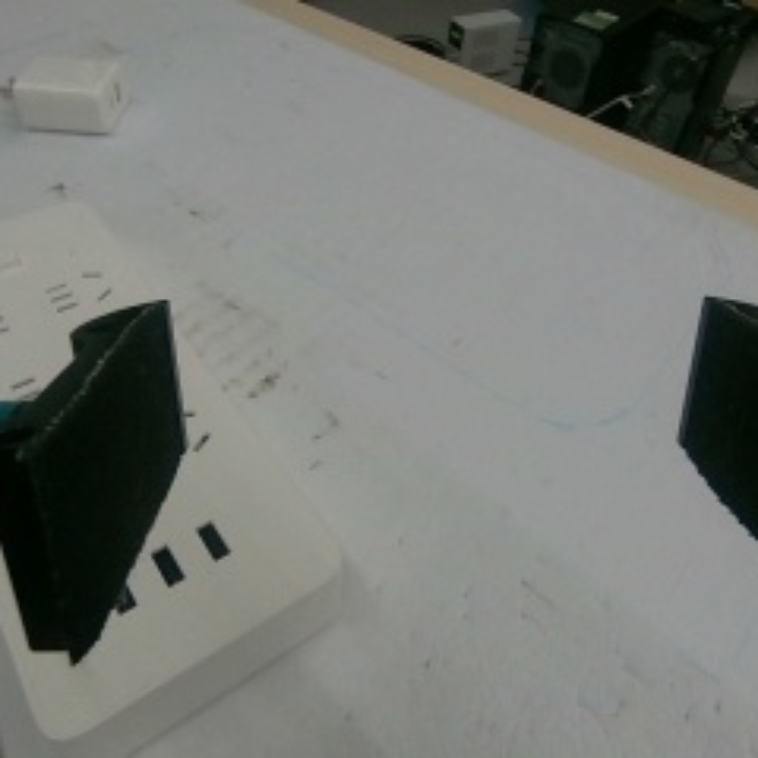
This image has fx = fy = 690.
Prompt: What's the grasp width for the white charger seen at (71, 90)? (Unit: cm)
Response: About 6.1 cm across.

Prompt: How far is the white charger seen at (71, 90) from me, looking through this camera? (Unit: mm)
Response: The white charger seen at (71, 90) sits about 378 mm away.

